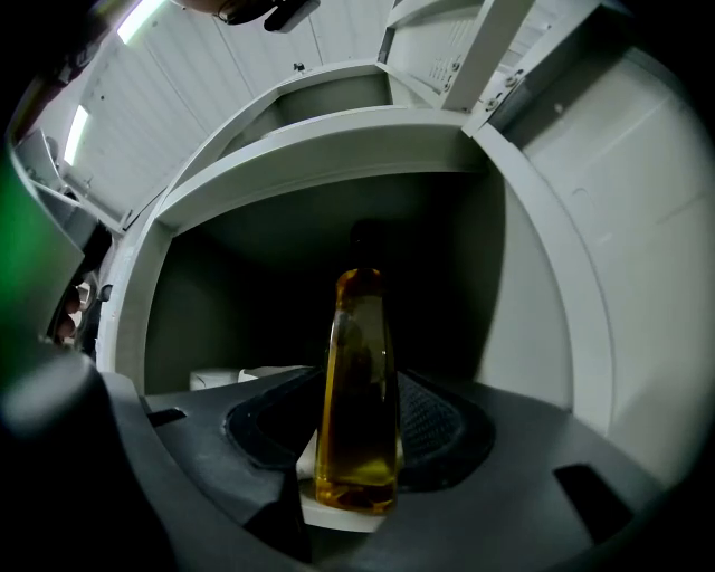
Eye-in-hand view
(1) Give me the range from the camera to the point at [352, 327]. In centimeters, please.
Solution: 9.1 cm
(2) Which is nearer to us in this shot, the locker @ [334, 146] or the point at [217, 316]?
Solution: the locker @ [334, 146]
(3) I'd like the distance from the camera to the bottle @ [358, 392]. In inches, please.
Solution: 3.0 in
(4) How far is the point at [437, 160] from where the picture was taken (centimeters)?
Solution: 7.6 cm
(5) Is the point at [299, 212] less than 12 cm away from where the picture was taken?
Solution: no
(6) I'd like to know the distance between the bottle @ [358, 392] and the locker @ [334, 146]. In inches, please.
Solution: 5.1 in
